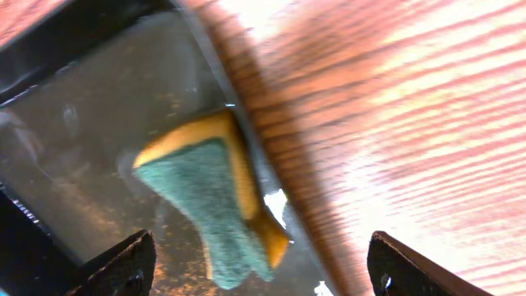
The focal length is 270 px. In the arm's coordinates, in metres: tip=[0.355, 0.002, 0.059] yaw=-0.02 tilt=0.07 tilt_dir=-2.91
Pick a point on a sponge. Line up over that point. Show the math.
Sponge: at (209, 197)
Where the gripper would land: (268, 159)
Gap right in the picture ≈ -0.027 m
Gap up in the picture ≈ -0.006 m
Picture right, in the arm's axes = (cos(yaw), sin(yaw)) = (cos(-0.02), sin(-0.02)) = (1.000, -0.020)
Picture up, in the arm's axes = (-sin(yaw), cos(yaw)) = (0.020, 1.000)
Move = gap right * picture right + gap up * picture up = -0.027 * (1.000, -0.020) + (-0.006) * (0.020, 1.000) = (-0.027, -0.005) m
Target = tip + move = (0.355, 0.002) + (-0.027, -0.005) = (0.328, -0.003) m
Length of the move = sqrt((-0.027)^2 + (-0.005)^2) = 0.027 m
Lined up to begin with (within 0.02 m)? 0.027 >= 0.02, so no
